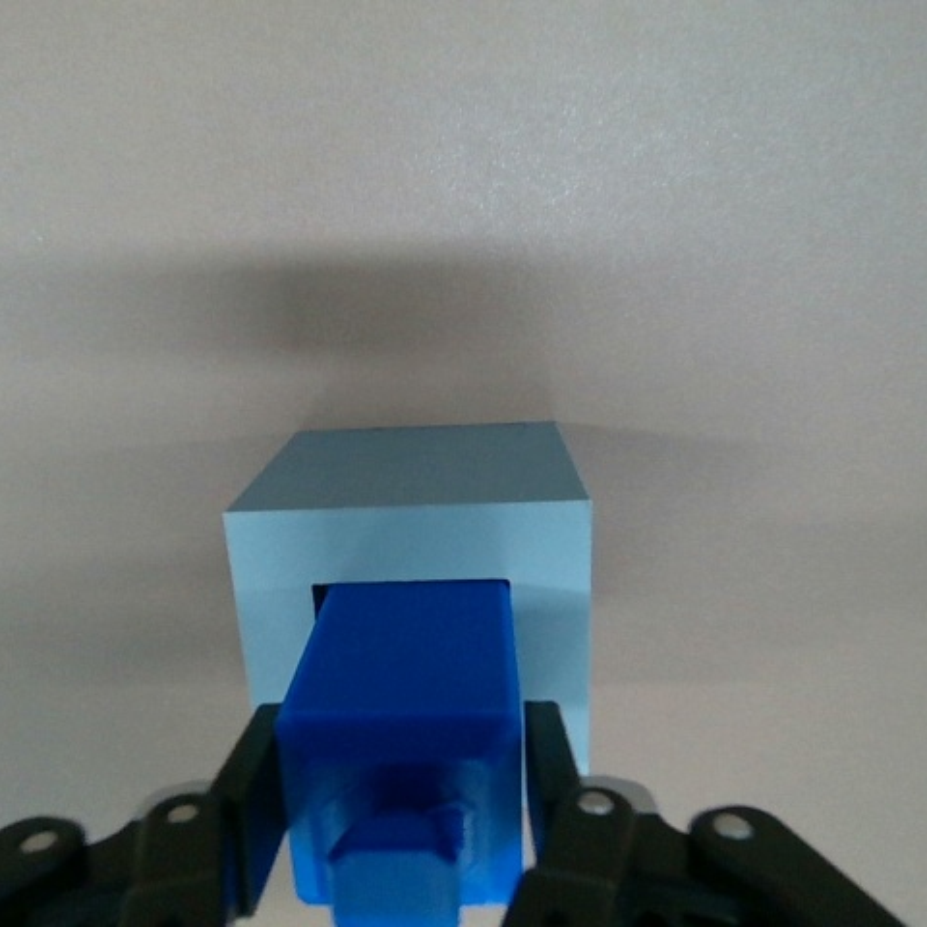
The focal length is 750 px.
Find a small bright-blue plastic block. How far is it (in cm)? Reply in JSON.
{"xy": [398, 725], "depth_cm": 13.3}
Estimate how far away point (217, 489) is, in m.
0.262
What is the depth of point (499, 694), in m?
0.139
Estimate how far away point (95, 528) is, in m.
0.267
